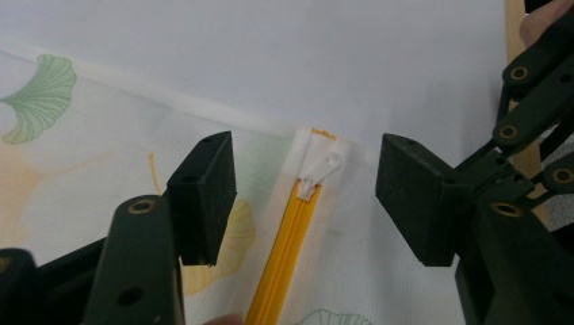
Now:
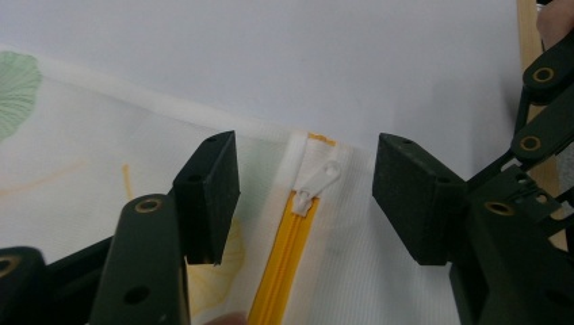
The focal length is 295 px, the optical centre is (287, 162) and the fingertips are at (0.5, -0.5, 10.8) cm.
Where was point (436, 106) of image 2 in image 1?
[430, 106]
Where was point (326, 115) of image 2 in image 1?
[329, 113]
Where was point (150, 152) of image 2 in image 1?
[173, 143]
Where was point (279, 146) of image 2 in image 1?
[286, 139]
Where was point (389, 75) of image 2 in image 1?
[387, 78]
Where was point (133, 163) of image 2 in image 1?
[158, 151]
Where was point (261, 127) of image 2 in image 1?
[270, 124]
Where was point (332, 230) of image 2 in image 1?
[333, 214]
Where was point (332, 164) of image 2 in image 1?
[333, 156]
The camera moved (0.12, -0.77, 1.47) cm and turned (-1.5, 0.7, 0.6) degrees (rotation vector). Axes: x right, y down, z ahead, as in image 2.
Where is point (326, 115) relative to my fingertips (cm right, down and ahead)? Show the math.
In image 1: (329, 113)
Lens distortion: small
Corrected for the turn = (329, 113) rotated by (1.5, -0.7, -0.6) degrees = (325, 105)
Parallax in y = 105 − 115 = -10 px
Pixels from centre = 105 − 162 = -57 px
Depth = (focal length × move down − pixels from centre × move ahead) ÷ parallax = (295 × (-0.77) − (-57) × 1.47) ÷ (-10) = (-227.15 − (-83.79)) ÷ (-10) = -143.36 ÷ (-10) = 14.3 cm
Right of the camera = (x − centre x) × depth ÷ focal length = (326 − 287) × 14.3 ÷ 295 = 1.9 cm
Down from the camera = (y − centre y) × depth ÷ focal length = (115 − 162) × 14.3 ÷ 295 = -2.3 cm
Offset = (right, down, depth) − fingertips = (1.9, -2.3, 14.3) − (0.5, -0.5, 10.8) = (1.4, -1.8, 3.5) cm
Between the fingers? no
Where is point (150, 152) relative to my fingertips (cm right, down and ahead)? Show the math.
In image 1: (173, 143)
Lens distortion: small
Corrected for the turn = (173, 143) rotated by (1.5, -0.7, -0.6) degrees = (168, 136)
Parallax in x = 168 − 150 = 18 px
Pixels from centre = 168 − 287 = -119 px
Depth = (focal length × move right − pixels from centre × move ahead) ÷ parallax = (295 × 0.12 − (-119) × 1.47) ÷ 18 = (35.4 − (-174.93)) ÷ 18 = 210.33 ÷ 18 = 11.7 cm
Right of the camera = (x − centre x) × depth ÷ focal length = (150 − 287) × 11.7 ÷ 295 = -5.4 cm
Down from the camera = (y − centre y) × depth ÷ focal length = (152 − 162) × 11.7 ÷ 295 = -0.4 cm
Offset = (right, down, depth) − fingertips = (-5.4, -0.4, 11.7) − (0.5, -0.5, 10.8) = (-5.9, 0.1, 0.9) cm
Between the fingers? no
